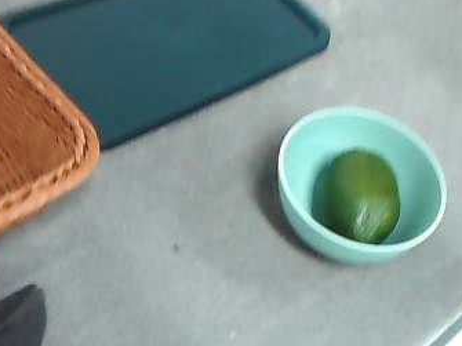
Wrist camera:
Please work out how wide the avocado is.
(a) 57 mm
(b) 7 mm
(c) 29 mm
(d) 14 mm
a
Does a 80 mm opening suffice to grasp the bowl across its width?
(a) No
(b) Yes
a
Depth reading at the avocado?
(a) 102 mm
(b) 49 mm
(c) 436 mm
(d) 210 mm
c
